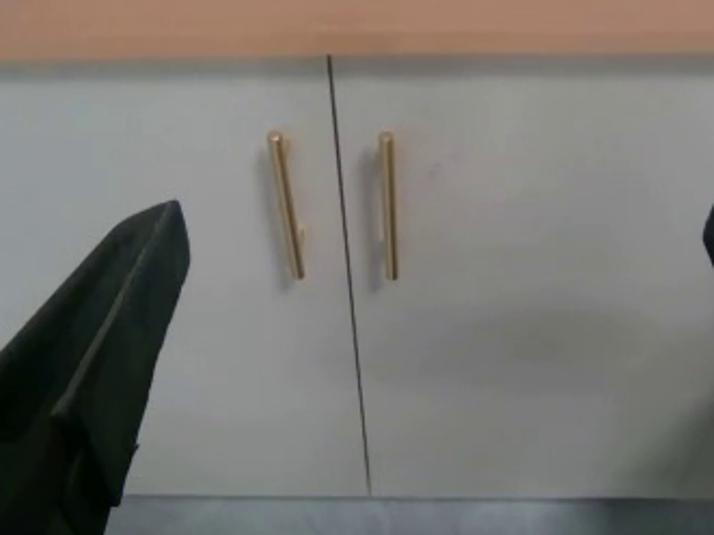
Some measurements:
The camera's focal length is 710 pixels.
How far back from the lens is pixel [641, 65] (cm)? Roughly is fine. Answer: I'd estimate 48 cm.
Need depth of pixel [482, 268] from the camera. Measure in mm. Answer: It's about 631 mm away.
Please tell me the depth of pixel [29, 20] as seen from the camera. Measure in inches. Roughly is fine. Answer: It's 19 in away.
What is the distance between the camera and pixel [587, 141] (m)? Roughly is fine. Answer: I'd say 0.53 m.
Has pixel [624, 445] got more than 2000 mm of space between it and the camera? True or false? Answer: false
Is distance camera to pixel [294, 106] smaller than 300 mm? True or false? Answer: false
